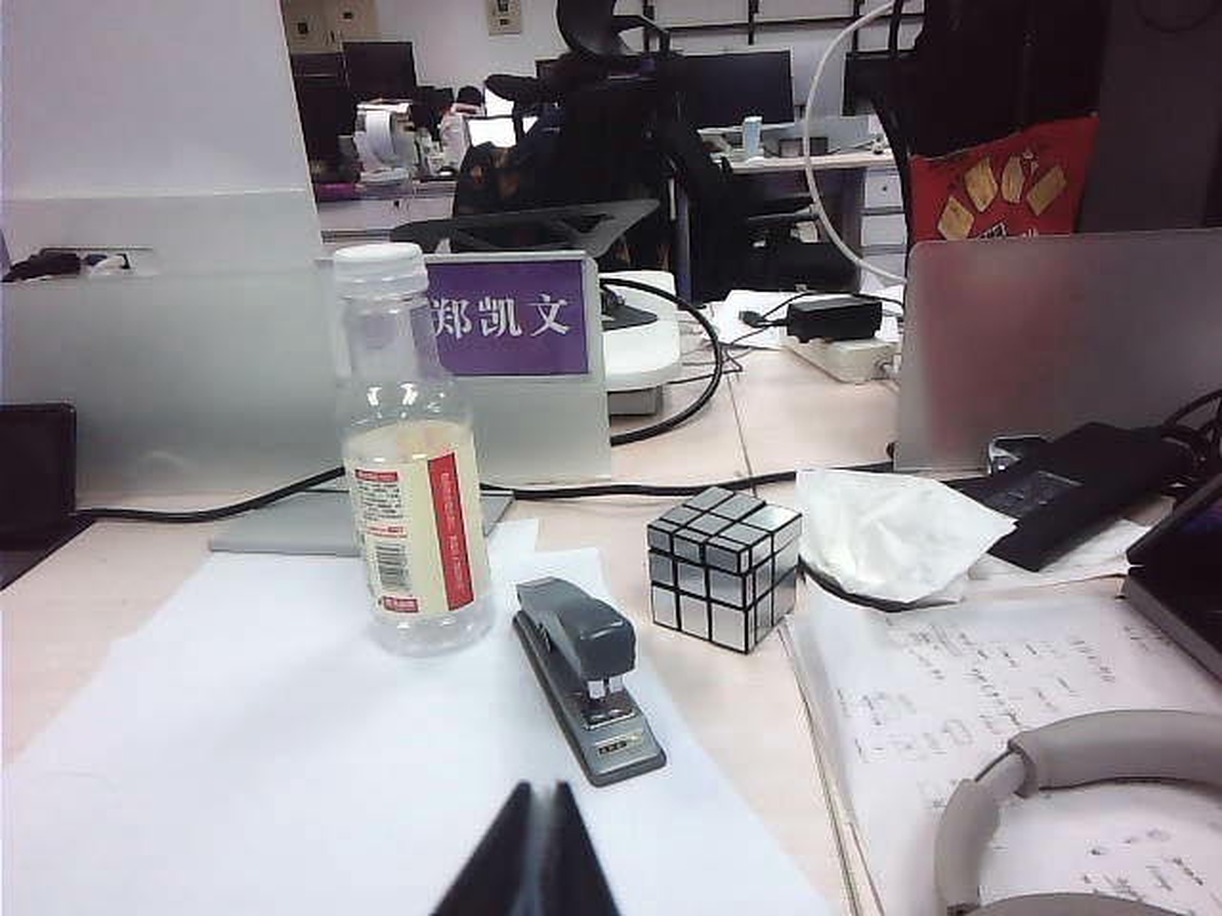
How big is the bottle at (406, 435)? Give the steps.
Real size ≈ 20.2 cm
Edge pixels: (384, 244), (432, 654)
Apparent size = √((432 − 384)² + (654 − 244)²) = 413 px
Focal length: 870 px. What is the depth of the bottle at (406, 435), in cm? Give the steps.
Distance from the camera = focal length × real size ÷ apparent size = 870 × 20.2 ÷ 413 = 42.6 cm
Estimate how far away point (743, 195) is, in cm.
352.2
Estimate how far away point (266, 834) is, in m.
0.34
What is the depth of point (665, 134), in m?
3.47
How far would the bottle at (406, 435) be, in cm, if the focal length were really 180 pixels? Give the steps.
Distance from the camera = focal length × real size ÷ apparent size = 180 × 20.2 ÷ 413 = 8.8 cm
